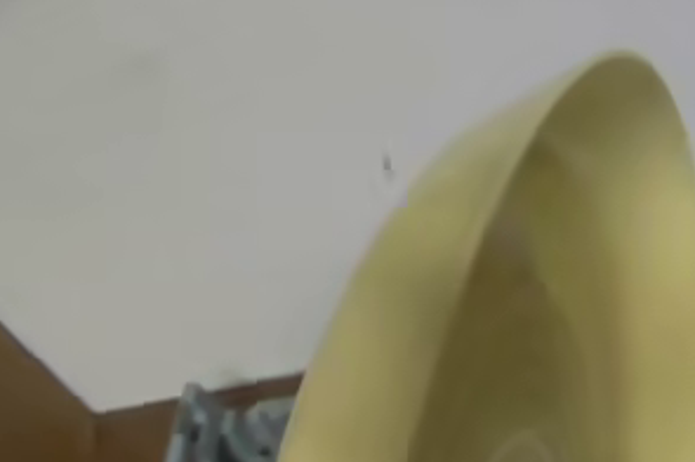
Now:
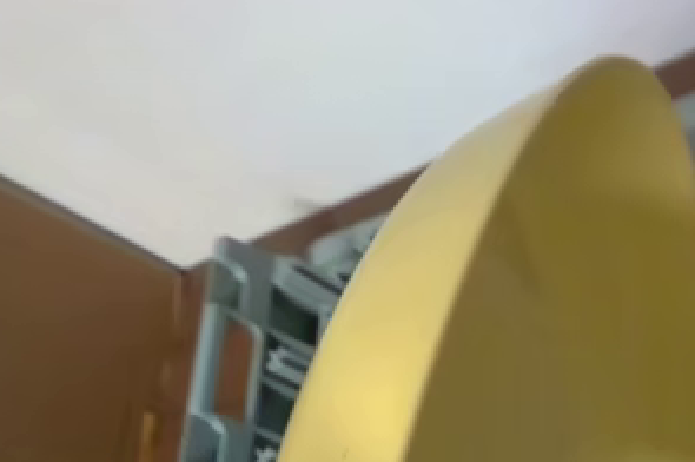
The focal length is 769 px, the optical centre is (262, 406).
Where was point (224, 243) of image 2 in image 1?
[193, 388]
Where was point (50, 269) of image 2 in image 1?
out of view
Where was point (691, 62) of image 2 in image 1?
hidden
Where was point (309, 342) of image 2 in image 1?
out of view
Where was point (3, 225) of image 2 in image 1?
out of view
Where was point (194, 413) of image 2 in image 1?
out of view
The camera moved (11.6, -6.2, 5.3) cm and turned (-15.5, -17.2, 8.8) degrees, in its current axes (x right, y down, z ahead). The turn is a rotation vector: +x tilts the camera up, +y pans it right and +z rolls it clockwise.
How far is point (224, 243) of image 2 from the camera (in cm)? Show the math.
Match in image 1: (193, 388)
Lens distortion: small
Without the rotation = (193, 388) rotated by (15.5, 17.2, -8.8) degrees = (410, 163)
Disparity in x = 410 - 224 = 186 px
Pixels from centre = 410 - 262 = 148 px
Depth = (focal length * move right - pixels from centre * move ahead) / disparity = (769 * 11.6 - 148 * 5.3) / 186 = (8920.4 - 784.4) / 186 = 8136 / 186 = 43.7 cm
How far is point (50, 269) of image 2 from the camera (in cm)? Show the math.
Match in image 1: out of view, so can't triangulate
Estimated depth ~ 57.1 cm
